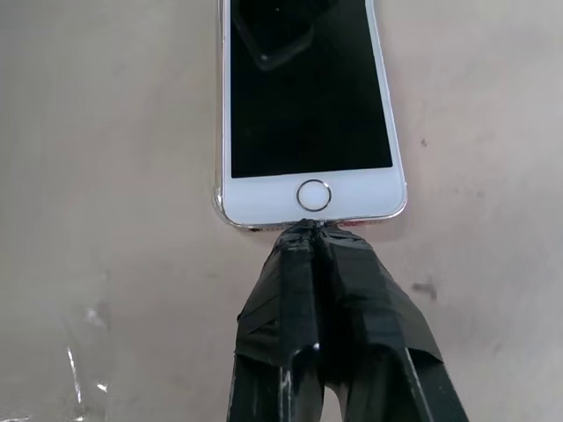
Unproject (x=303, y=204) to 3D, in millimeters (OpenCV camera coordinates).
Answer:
(8, -2, 113)

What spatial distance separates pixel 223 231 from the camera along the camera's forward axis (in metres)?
0.12

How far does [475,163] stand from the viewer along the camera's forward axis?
0.12 metres

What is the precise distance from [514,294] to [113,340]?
0.427 feet

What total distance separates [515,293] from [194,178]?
0.11m

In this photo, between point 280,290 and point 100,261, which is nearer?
point 280,290

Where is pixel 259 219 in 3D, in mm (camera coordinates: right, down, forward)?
(-6, 3, 114)

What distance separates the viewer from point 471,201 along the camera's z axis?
11.8 cm

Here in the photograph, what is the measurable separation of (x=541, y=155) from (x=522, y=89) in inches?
1.06

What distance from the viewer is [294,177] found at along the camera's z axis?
116 mm

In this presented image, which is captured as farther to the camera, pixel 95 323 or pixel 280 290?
pixel 95 323

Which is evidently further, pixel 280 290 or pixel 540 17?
pixel 540 17

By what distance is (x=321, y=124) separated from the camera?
0.12 meters

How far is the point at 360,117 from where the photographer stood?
0.12 metres

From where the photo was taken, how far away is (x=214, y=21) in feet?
0.46

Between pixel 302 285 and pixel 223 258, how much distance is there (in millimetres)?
56

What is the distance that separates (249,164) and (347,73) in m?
0.05

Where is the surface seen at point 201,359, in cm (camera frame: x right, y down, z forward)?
(-2.4, 4.7, 10.8)

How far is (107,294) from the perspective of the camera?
0.12 meters

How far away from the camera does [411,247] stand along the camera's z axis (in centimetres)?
11.4

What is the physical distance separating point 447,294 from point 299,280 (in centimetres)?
6.8
